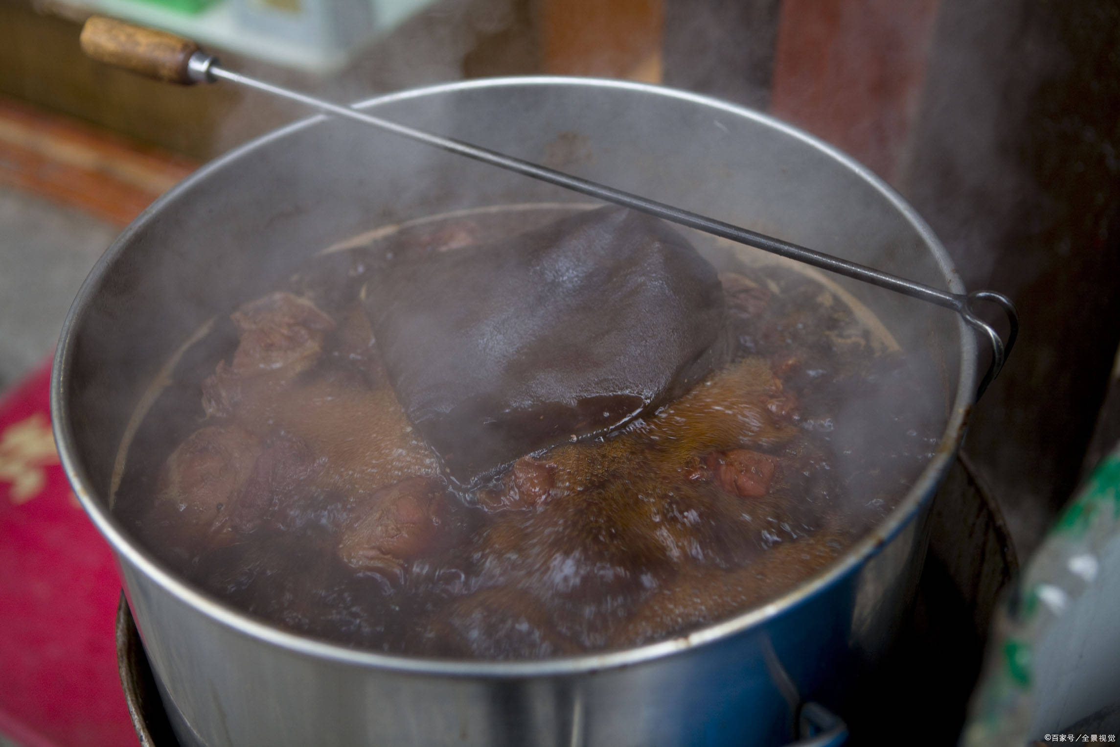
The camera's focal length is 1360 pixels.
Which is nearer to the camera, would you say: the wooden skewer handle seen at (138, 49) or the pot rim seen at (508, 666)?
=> pot rim
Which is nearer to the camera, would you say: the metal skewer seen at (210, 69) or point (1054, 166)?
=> metal skewer seen at (210, 69)
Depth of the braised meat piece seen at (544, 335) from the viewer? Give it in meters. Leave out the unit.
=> 0.597
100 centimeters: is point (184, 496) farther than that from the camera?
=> no
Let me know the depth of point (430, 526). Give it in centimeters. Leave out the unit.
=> 55.2
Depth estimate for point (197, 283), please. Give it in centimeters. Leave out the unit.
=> 66.7
